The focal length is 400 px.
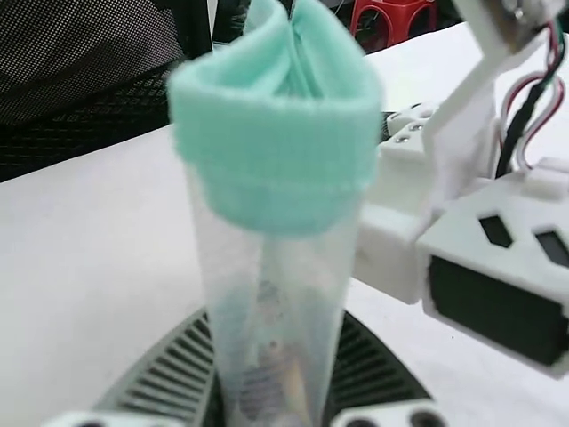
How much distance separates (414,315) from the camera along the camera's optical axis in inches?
10.15

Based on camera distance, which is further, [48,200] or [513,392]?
[48,200]

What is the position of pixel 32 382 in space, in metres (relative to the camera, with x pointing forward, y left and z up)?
(0.233, 0.147, -0.098)

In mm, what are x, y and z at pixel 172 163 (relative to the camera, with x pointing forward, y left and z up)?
(362, 102, 45)

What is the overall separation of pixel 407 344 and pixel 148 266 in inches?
7.16

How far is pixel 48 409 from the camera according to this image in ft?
0.731

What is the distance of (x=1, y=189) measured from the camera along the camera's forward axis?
1.127 feet

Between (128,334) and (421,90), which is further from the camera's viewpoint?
(421,90)

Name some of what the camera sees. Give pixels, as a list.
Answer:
- pouch (275, 150)

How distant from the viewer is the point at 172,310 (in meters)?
0.262

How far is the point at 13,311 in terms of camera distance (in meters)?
0.264

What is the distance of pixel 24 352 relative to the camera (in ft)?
0.803

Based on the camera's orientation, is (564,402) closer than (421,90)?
Yes

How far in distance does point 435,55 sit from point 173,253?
1.274 ft

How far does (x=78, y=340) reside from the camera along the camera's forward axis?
24.9cm

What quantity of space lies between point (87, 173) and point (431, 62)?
15.36 inches

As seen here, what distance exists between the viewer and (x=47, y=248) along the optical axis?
29.9 centimetres

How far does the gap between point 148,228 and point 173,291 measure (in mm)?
64
